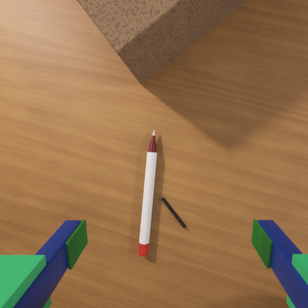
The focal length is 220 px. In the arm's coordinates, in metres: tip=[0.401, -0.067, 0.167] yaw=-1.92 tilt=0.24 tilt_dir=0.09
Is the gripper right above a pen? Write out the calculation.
Pen: at (147, 197)
Where the gripper would land: (180, 198)
Gap right in the image ≈ -0.028 m
Gap up in the image ≈ 0.001 m
Image right, in the arm's axes = (cos(yaw), sin(yaw)) = (cos(-1.92), sin(-1.92)) = (-0.342, -0.940)
Image up, in the arm's axes = (-sin(yaw), cos(yaw)) = (0.940, -0.342)
Move = gap right × image right + gap up × image up = -0.028 × (-0.342, -0.940) + 0.001 × (0.940, -0.342) = (0.011, 0.026) m
New position = tip + move = (0.401, -0.067) + (0.011, 0.026) = (0.412, -0.041) m
Distance to move = √(0.011² + 0.026²) = 0.028 m
Lined up (within 0.02 m)? 0.028 ≥ 0.02, so no
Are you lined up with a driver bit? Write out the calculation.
Driver bit: at (173, 213)
Where the gripper would land: (180, 198)
Gap right in the image ≈ -0.006 m
Gap up in the image ≈ -0.013 m
Image right, in the arm's axes = (cos(yaw), sin(yaw)) = (cos(-1.92), sin(-1.92)) = (-0.342, -0.940)
Image up, in the arm's axes = (-sin(yaw), cos(yaw)) = (0.940, -0.342)
Move = gap right × image right + gap up × image up = -0.006 × (-0.342, -0.940) + (-0.013) × (0.940, -0.342) = (-0.010, 0.010) m
New position = tip + move = (0.401, -0.067) + (-0.010, 0.010) = (0.391, -0.057) m
Distance to move = √((-0.010)² + 0.010²) = 0.014 m
Lined up (within 0.02 m)? 0.014 < 0.02, so yes
